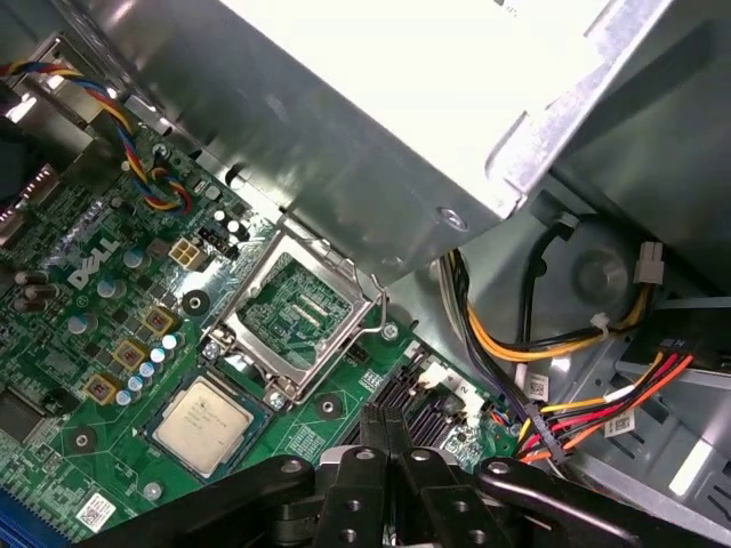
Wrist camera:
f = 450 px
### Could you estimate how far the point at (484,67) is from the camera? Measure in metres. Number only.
0.069

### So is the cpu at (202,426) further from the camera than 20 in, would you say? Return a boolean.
false

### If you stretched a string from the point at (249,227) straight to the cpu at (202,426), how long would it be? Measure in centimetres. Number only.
8.9

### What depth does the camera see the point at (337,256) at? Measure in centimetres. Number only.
20.9

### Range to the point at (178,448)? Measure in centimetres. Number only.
19.2

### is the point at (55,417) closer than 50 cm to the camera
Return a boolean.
true

